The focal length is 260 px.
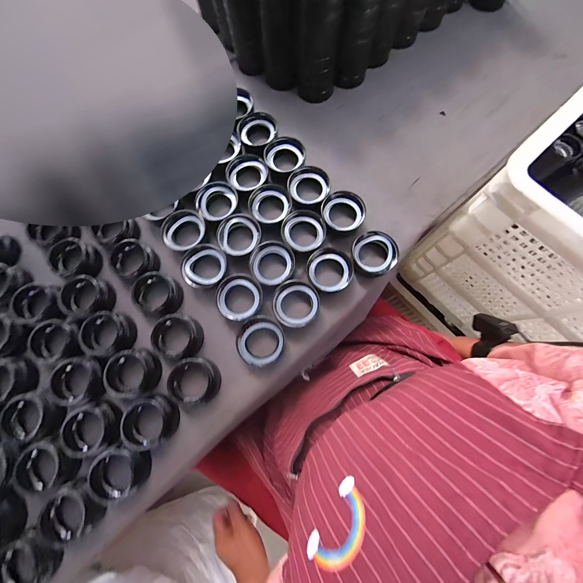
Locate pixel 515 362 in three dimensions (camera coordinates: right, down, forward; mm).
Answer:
(260, 82, 305)

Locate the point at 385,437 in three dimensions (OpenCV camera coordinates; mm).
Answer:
(87, 136, 245)

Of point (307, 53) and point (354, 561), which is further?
point (307, 53)

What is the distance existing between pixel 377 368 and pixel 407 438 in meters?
0.160

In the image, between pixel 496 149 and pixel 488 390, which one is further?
pixel 496 149

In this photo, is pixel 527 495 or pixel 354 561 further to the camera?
pixel 354 561

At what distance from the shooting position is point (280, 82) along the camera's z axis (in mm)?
497

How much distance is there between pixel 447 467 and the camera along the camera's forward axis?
194mm

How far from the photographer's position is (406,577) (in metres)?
0.169

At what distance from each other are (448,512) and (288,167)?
1.532 ft

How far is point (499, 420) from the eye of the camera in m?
0.197

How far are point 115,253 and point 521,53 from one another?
815mm

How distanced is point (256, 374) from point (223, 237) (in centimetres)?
21.0

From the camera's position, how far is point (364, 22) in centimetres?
41.5

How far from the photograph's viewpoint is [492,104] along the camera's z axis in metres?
0.499

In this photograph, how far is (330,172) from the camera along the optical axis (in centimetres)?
47.0

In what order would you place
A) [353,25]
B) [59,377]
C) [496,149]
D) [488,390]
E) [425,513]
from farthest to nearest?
[496,149], [353,25], [59,377], [488,390], [425,513]

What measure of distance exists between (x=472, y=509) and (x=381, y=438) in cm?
8.1

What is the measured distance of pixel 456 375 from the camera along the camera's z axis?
257 mm

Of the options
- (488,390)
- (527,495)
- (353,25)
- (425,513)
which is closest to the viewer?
(527,495)

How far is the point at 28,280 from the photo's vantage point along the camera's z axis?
421 mm

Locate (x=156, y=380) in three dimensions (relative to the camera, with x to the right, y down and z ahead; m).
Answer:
(-0.197, 0.130, 0.384)

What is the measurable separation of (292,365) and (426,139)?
0.479 meters
